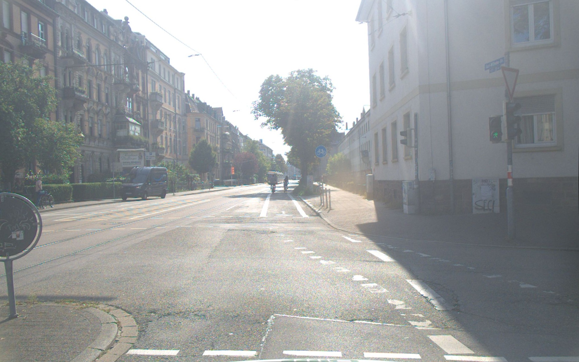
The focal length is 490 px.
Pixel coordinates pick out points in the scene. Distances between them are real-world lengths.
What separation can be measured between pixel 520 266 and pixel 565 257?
137 centimetres

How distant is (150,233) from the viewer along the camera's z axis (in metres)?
13.7

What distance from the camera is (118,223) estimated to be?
17.5 metres

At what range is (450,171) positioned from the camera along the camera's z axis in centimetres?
1601

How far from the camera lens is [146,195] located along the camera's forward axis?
132ft

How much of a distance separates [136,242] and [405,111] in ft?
37.2

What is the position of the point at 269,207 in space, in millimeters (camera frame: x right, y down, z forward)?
(-1266, 1424, 24803)

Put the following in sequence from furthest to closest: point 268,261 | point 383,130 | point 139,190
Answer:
point 139,190 > point 383,130 > point 268,261

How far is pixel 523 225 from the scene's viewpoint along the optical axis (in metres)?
12.8

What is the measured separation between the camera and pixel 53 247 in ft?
37.2

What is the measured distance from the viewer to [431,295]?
6.20 metres

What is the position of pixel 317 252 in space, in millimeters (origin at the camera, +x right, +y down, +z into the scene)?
(449, 1392, 9496)

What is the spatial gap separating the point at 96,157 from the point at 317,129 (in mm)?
24143

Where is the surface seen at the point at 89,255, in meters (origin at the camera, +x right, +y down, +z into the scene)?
(-4.17, 1.50, 9.92)

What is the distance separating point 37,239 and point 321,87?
52.3 meters

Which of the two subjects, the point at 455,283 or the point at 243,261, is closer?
the point at 455,283

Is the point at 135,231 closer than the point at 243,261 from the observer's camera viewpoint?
No

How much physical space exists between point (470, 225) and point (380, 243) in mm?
3603

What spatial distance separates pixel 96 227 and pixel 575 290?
14.6 meters

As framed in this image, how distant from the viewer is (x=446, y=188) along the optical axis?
52.6 feet

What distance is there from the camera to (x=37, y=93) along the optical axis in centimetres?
3118

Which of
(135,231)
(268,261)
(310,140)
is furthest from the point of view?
(310,140)

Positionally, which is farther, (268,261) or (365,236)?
(365,236)
